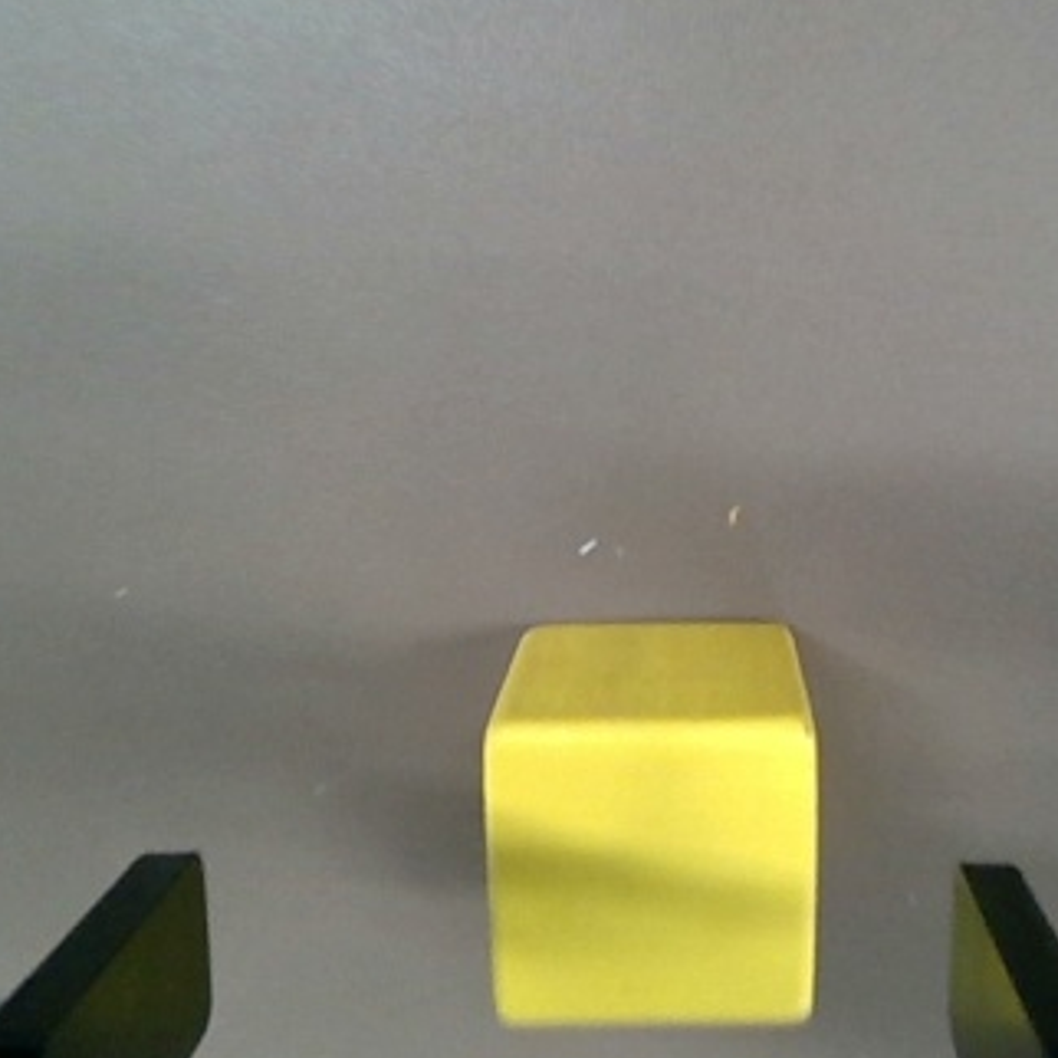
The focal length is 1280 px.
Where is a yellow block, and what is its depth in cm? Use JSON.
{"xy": [648, 747], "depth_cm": 18.1}
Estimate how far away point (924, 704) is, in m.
0.232
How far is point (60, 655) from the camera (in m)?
0.235
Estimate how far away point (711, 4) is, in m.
0.214
